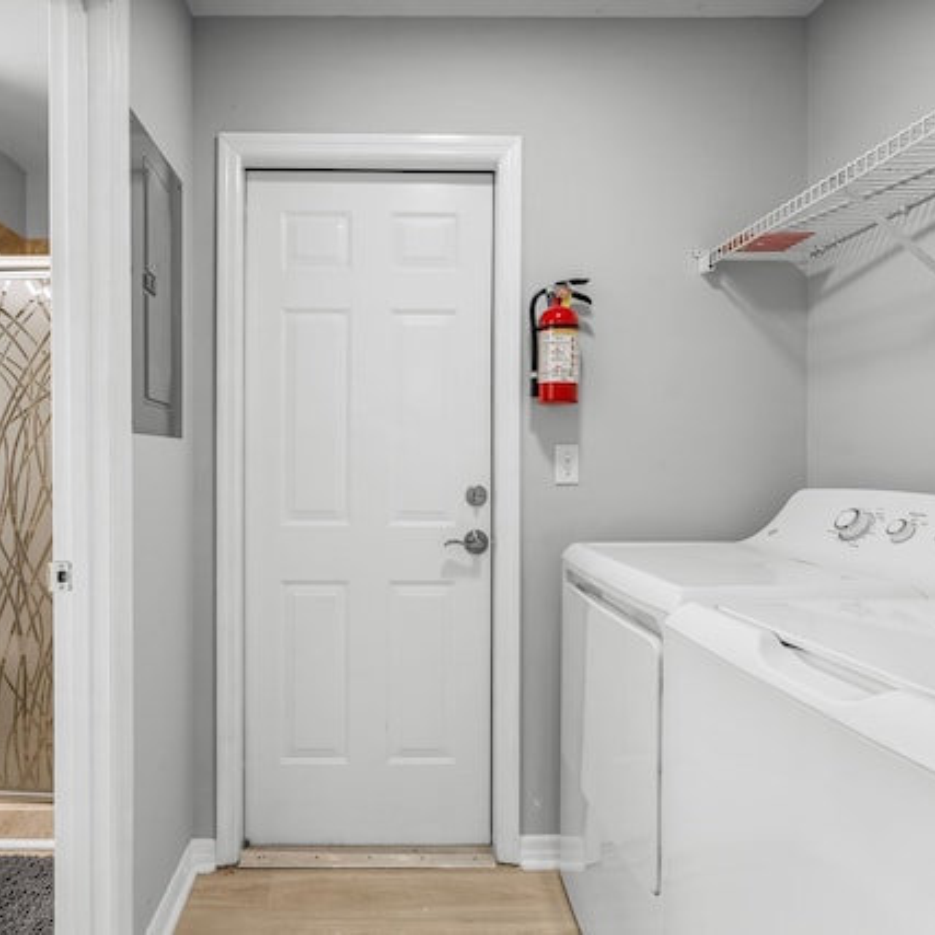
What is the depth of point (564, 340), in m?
2.172
